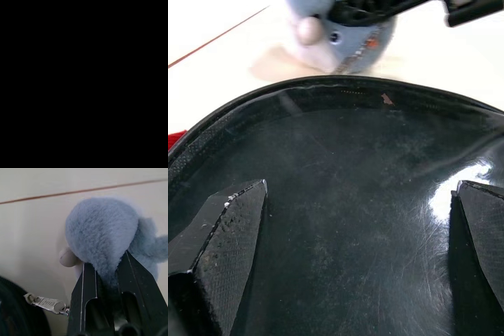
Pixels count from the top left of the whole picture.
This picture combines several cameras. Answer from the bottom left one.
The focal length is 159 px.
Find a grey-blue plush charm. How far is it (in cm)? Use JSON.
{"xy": [103, 234], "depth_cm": 7.3}
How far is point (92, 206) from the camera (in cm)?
7.8
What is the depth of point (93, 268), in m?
0.074
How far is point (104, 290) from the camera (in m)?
0.072
